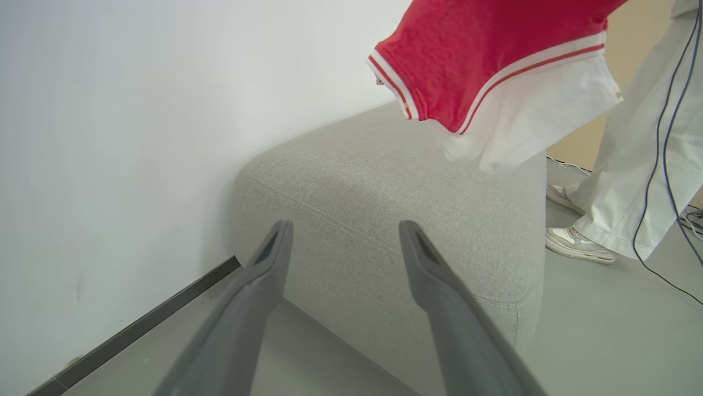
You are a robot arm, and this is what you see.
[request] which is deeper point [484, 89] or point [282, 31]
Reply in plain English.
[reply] I'd go with point [282, 31].
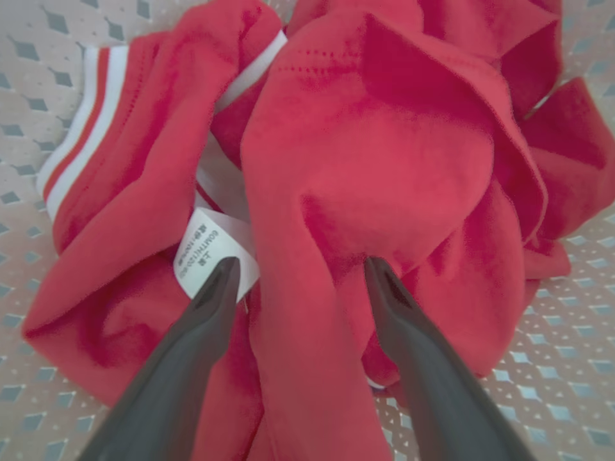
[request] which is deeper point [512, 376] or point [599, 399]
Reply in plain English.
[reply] I'd go with point [512, 376].
